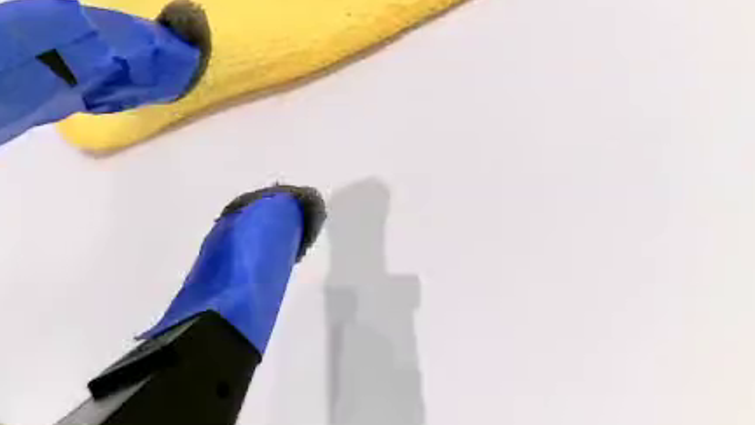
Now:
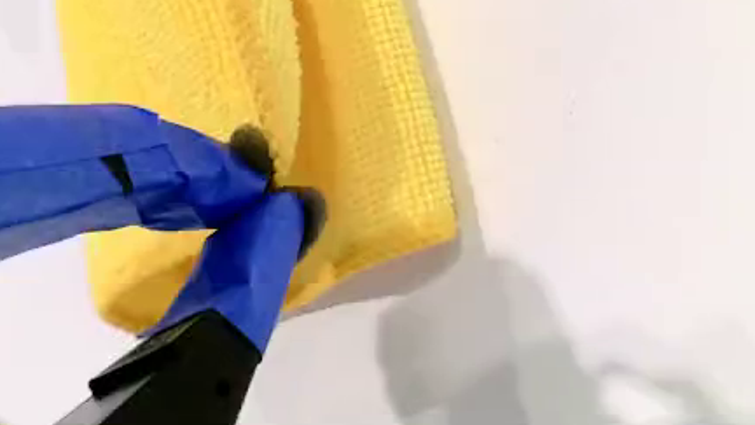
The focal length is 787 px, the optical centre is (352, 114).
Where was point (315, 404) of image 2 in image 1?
[63, 253]
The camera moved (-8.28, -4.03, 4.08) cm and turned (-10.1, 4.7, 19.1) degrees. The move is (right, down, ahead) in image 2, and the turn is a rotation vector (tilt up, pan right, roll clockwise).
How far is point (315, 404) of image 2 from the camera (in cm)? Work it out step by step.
Match in image 1: (63, 253)
Lens distortion: small
Corrected for the turn = (63, 253) rotated by (10.1, -4.7, -19.1) degrees = (37, 215)
Shift in x = 37 - 315 = -278 px
Pixels from centre = 37 - 352 = -315 px
Depth = (focal length * move right - pixels from centre * move ahead) / shift = (787 * (-8.28) - (-315) * 4.08) / (-278) = (-6516.36 - (-1285.2)) / (-278) = -5231.16 / (-278) = 18.8 cm
